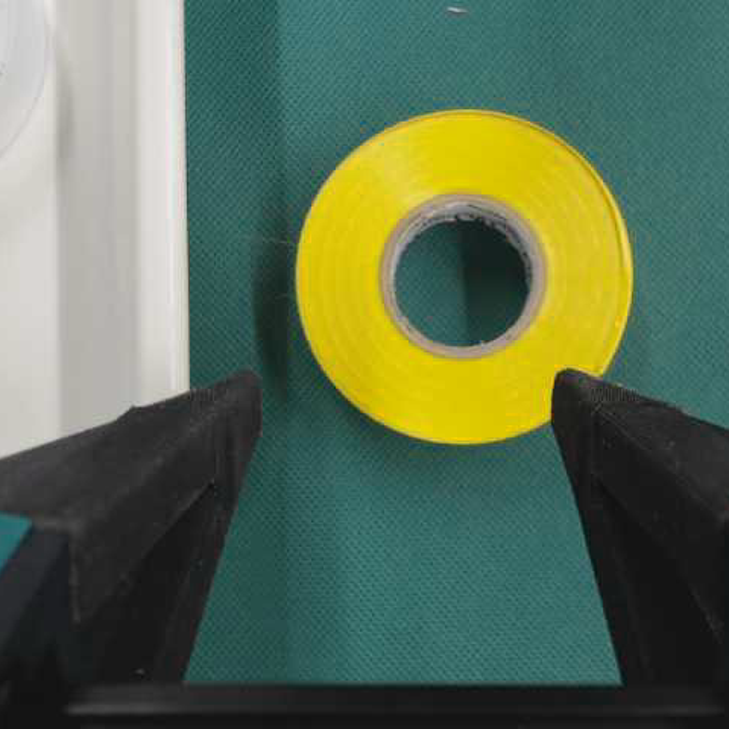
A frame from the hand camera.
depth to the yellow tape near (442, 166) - 8.3 in
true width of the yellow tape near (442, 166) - 2.8 in
